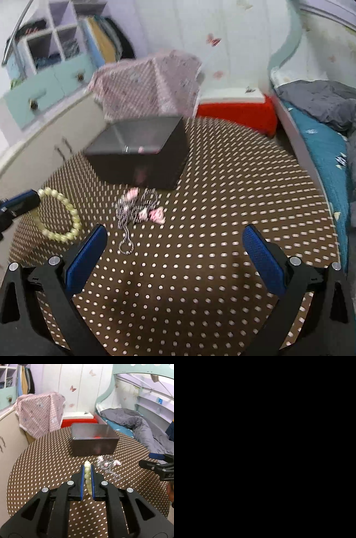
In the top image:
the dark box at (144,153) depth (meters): 0.19
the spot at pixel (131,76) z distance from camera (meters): 0.84
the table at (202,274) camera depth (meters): 0.15
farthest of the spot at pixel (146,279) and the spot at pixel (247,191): spot at pixel (247,191)
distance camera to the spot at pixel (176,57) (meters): 0.99
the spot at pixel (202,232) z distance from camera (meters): 0.18
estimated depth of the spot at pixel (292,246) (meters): 0.14
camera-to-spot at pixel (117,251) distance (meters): 0.18
